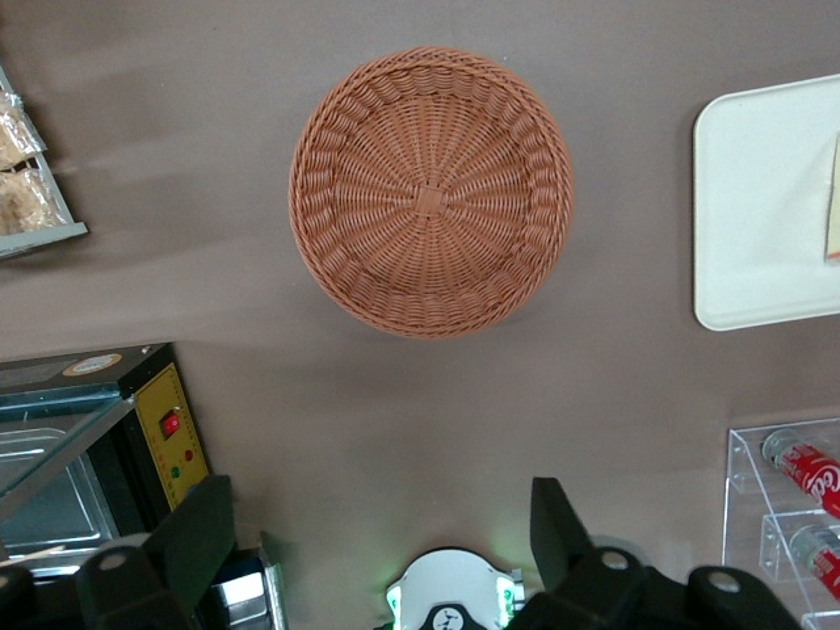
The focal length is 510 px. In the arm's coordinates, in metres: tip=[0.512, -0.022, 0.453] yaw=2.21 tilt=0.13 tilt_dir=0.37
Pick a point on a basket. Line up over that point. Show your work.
Basket: at (432, 189)
Spot straight below the gripper: (423, 255)
Offset right in the image ≈ 0.011 m
Offset up in the image ≈ 0.073 m
Image right, in the arm's axes = (cos(yaw), sin(yaw)) = (cos(2.21), sin(2.21)) = (-0.597, 0.803)
Image up, in the arm's axes = (-sin(yaw), cos(yaw)) = (-0.803, -0.597)
Move = offset right × image right + offset up × image up = 0.011 × (-0.597, 0.803) + 0.073 × (-0.803, -0.597) = (-0.065, -0.035) m
Goal = tip + move = (0.512, -0.022) + (-0.065, -0.035) = (0.447, -0.057) m
Length of the move = √((-0.065)² + (-0.035)²) = 0.074 m
Lined up before the move (within 0.02 m)? 0.074 ≥ 0.02, so no
